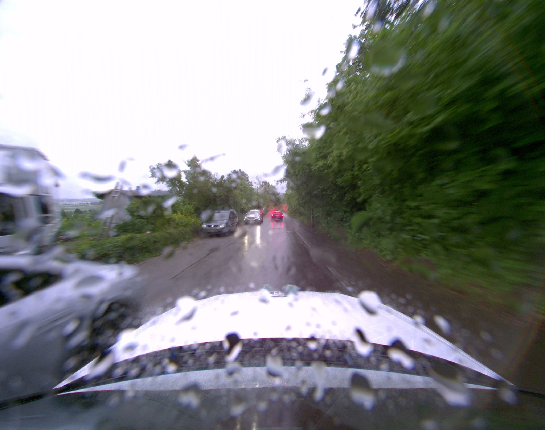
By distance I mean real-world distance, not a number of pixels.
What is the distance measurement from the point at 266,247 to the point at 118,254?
20.2ft

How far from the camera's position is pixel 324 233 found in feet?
40.6

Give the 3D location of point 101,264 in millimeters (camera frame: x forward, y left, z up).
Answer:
(2096, 1794, -511)

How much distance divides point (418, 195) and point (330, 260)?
2.70m

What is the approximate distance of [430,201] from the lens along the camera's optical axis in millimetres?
4359

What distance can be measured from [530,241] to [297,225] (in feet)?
55.4

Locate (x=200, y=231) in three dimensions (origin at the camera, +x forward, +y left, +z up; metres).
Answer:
(14.35, 5.31, -1.24)

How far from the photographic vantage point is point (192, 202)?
17.0 metres

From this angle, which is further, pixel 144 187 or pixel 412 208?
pixel 144 187

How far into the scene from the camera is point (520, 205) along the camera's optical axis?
109 inches

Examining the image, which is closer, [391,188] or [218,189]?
[391,188]

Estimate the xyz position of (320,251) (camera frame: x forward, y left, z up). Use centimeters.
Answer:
(701, -153, -128)

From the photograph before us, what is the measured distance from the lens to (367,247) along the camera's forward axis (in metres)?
6.96

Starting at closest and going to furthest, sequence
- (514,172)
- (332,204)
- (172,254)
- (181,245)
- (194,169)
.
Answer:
(514,172) → (172,254) → (181,245) → (332,204) → (194,169)

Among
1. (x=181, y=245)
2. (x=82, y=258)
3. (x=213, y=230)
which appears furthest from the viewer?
(x=213, y=230)

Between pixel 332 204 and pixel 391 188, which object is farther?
pixel 332 204

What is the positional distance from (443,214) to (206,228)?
11.8 meters

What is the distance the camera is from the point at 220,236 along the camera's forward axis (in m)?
13.2

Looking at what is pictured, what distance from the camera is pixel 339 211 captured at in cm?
999

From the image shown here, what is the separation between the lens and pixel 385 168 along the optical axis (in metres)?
4.73

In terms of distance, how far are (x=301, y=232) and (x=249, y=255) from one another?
6778 millimetres

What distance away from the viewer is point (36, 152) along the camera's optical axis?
5.45m

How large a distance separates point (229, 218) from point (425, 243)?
11.6 meters
